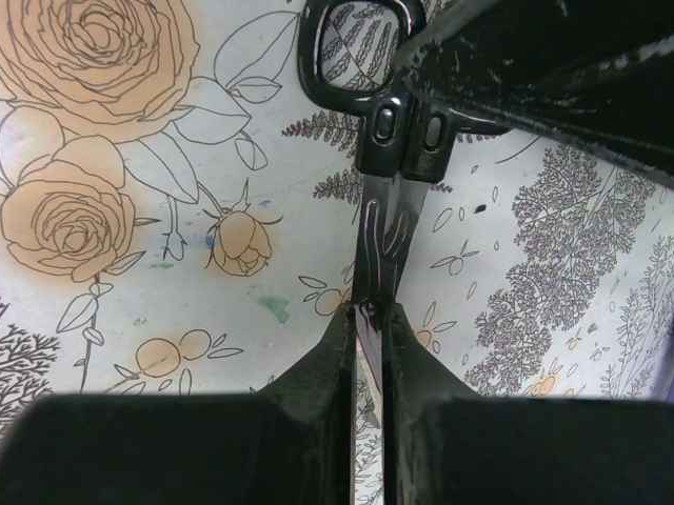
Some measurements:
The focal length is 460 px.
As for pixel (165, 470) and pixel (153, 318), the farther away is pixel (153, 318).
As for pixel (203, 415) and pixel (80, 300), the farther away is pixel (80, 300).
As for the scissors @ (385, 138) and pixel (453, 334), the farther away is pixel (453, 334).
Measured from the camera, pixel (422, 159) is 0.12 metres away.
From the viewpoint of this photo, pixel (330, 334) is 0.11 metres away.
